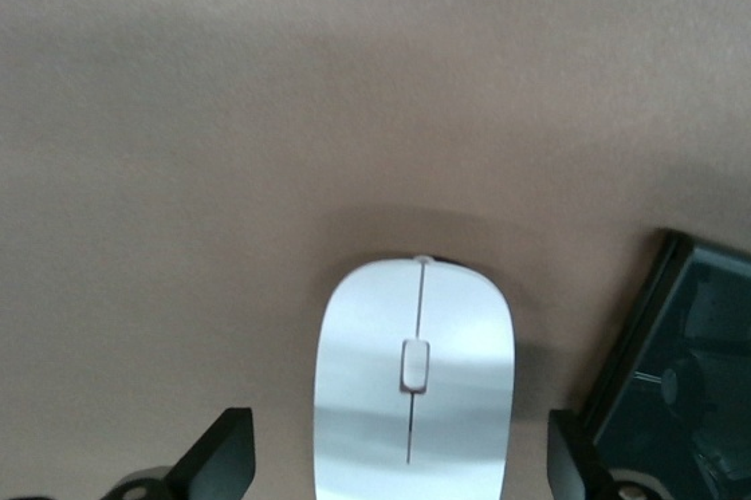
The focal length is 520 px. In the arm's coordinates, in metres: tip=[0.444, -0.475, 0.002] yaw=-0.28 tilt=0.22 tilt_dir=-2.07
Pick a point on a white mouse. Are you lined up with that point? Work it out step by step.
White mouse: at (415, 409)
Where the gripper would land: (400, 442)
Offset right in the picture: about 0.007 m
Offset up in the picture: about 0.023 m
Picture right, in the arm's axes = (cos(yaw), sin(yaw)) = (cos(-0.28), sin(-0.28)) = (0.961, -0.276)
Picture up, in the arm's axes = (-sin(yaw), cos(yaw)) = (0.276, 0.961)
Move = offset right * picture right + offset up * picture up = 0.007 * (0.961, -0.276) + 0.023 * (0.276, 0.961) = (0.013, 0.020) m
New position = tip + move = (0.444, -0.475) + (0.013, 0.020) = (0.457, -0.455) m
Distance to move = sqrt(0.013^2 + 0.020^2) = 0.024 m
Lined up (within 0.02 m)? 0.024 >= 0.02, so no
